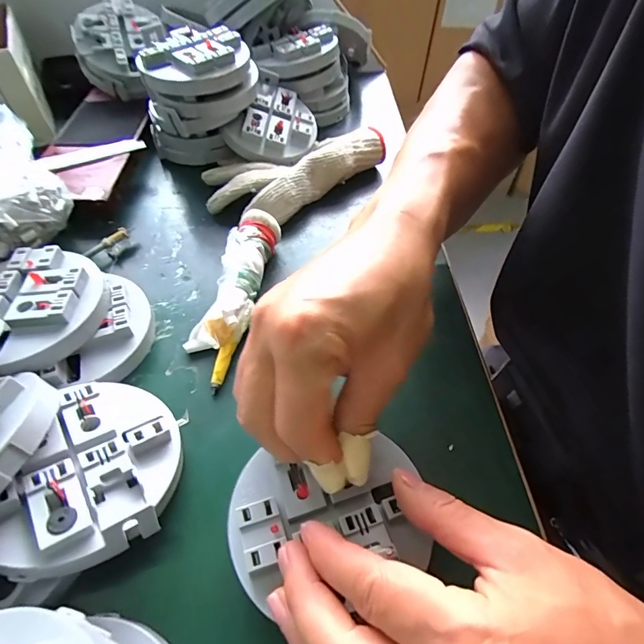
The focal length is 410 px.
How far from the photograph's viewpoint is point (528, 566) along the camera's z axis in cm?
16.2

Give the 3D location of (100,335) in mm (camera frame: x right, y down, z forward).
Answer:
(-150, 9, 277)

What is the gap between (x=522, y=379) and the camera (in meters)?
0.28

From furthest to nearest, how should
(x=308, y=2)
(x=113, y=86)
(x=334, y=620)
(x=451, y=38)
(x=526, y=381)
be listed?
(x=451, y=38) → (x=308, y=2) → (x=113, y=86) → (x=526, y=381) → (x=334, y=620)

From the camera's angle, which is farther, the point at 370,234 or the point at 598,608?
the point at 370,234

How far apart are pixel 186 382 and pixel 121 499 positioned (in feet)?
0.29

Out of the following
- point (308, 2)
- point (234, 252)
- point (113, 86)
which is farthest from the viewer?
point (308, 2)

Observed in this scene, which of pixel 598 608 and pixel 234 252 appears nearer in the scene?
pixel 598 608

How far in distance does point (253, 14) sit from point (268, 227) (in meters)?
0.31

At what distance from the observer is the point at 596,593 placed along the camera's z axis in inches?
6.05

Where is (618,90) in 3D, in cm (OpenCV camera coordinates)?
(14.0, -10.9, 19.4)

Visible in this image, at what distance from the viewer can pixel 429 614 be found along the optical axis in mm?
141

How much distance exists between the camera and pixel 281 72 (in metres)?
0.45

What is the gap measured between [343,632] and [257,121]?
1.393 feet

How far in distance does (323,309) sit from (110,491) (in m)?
0.14

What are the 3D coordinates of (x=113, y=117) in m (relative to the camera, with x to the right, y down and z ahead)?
(-0.240, -0.235, 0.471)

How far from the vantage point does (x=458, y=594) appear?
0.482 feet

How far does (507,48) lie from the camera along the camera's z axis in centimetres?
27.3

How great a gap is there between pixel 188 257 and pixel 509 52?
0.28m

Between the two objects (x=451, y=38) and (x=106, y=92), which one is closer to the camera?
(x=106, y=92)

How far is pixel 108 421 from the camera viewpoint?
23.1cm

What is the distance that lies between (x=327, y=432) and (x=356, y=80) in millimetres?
536

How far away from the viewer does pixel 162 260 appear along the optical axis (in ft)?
1.16
